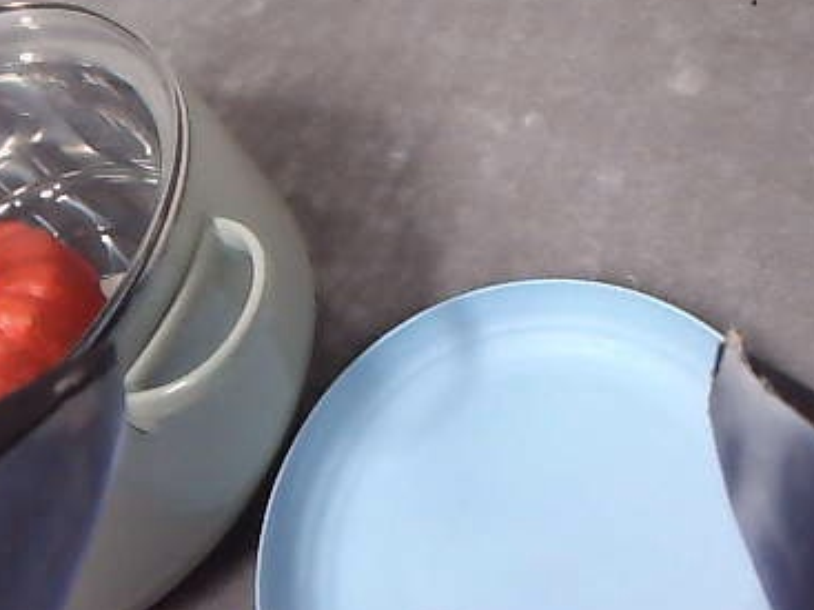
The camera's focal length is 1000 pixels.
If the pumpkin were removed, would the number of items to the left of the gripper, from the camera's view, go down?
Yes.

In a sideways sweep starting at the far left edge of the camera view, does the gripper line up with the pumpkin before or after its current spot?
Before.

